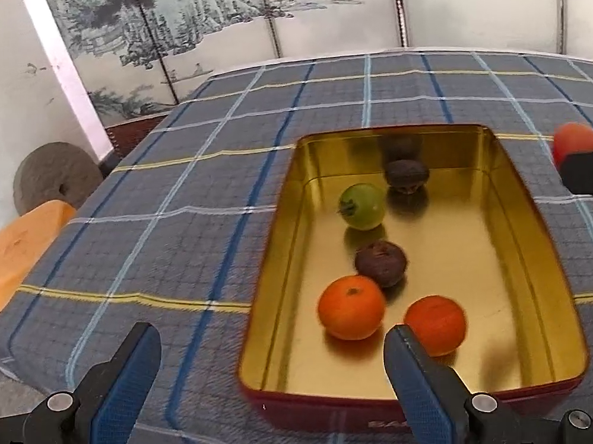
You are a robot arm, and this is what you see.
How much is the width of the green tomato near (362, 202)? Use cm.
3.5
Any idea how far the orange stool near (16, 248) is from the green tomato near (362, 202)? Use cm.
82.5
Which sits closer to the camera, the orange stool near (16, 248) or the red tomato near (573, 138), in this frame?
red tomato
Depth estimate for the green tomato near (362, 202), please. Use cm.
25.9
